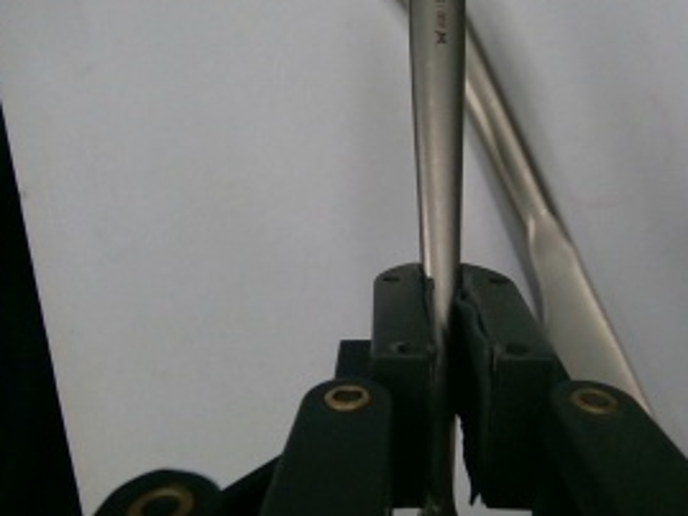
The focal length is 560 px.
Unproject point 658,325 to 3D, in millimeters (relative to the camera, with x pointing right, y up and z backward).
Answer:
(79, -17, -133)

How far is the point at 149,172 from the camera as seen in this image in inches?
6.85

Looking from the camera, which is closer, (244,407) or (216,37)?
(244,407)

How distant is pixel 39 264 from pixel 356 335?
0.100m

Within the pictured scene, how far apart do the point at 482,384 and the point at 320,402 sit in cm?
2.3

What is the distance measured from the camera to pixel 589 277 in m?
0.139

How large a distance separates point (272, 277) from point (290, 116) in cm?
5.0

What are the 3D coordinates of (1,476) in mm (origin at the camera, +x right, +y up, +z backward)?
(-96, -62, -162)

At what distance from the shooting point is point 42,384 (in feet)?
0.543

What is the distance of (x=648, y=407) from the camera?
12.7cm

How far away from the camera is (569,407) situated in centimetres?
6.6

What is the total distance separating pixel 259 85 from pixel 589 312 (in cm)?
11.7

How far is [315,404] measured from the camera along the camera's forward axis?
6.9 cm

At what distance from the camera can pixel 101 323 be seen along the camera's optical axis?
0.539 ft

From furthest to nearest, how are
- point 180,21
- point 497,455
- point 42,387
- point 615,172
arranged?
point 180,21, point 42,387, point 615,172, point 497,455

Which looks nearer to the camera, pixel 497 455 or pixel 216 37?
pixel 497 455

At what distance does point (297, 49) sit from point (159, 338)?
0.315 ft

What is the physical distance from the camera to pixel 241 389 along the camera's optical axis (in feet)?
0.494

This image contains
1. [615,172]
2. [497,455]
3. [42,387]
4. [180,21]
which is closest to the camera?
[497,455]

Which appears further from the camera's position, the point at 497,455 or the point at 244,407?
the point at 244,407

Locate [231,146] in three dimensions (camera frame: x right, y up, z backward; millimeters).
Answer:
(-33, 33, -170)

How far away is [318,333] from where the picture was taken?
150 millimetres

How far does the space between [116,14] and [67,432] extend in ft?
0.442
